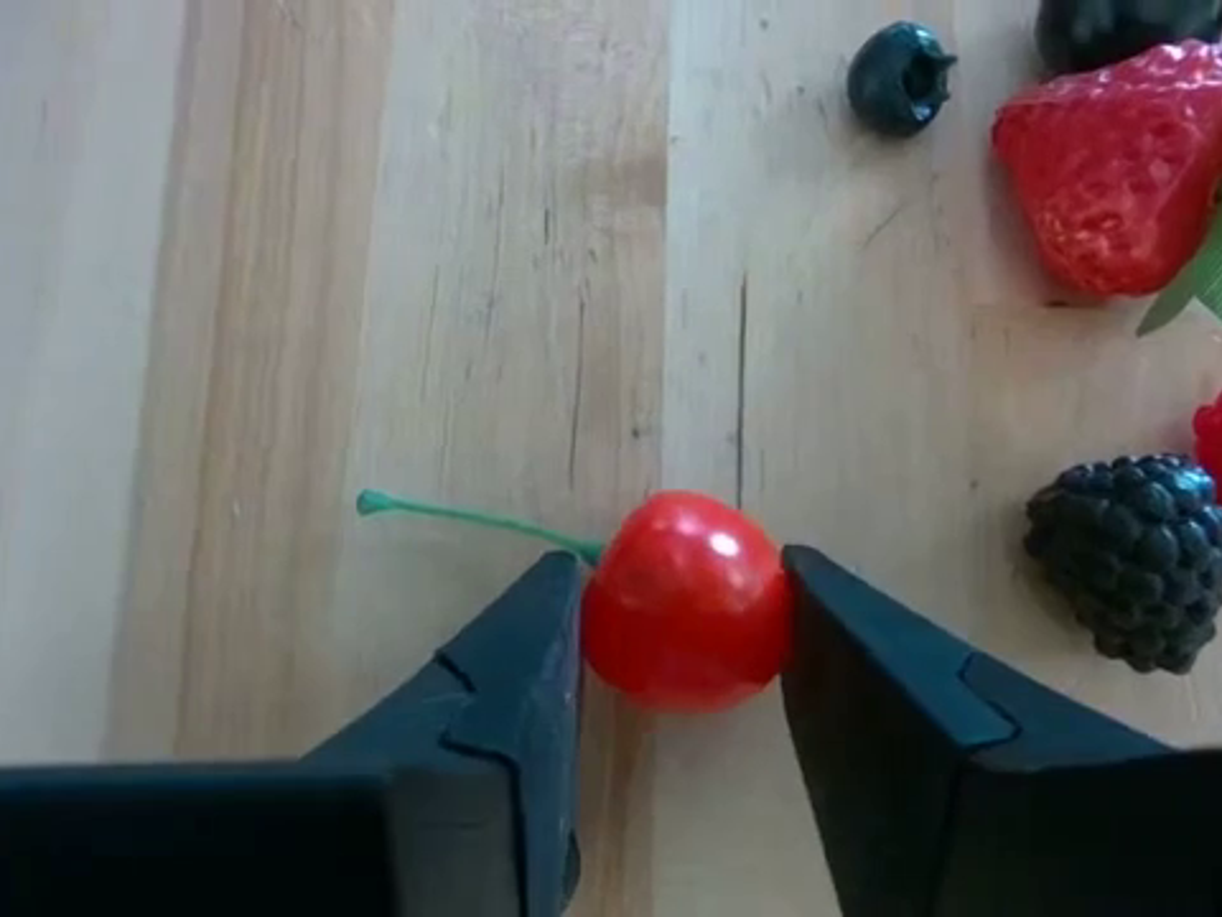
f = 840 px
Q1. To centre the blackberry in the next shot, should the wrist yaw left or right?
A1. right

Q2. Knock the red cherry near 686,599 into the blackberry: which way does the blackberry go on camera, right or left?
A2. right

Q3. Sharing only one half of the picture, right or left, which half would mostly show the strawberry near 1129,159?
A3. right

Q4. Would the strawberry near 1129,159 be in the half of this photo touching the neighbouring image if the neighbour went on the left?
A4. no

